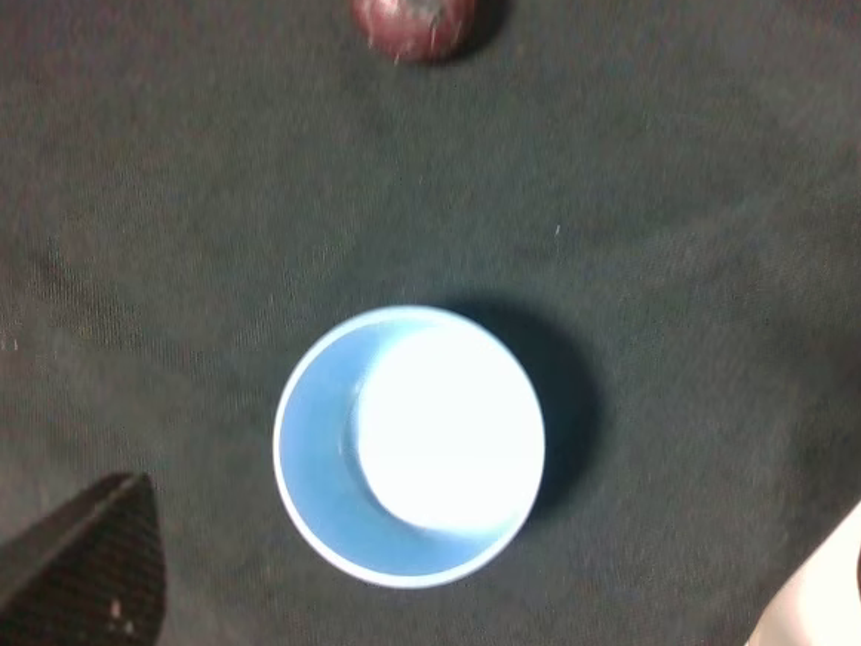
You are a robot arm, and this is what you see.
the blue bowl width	11.4 cm
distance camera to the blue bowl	42.4 cm
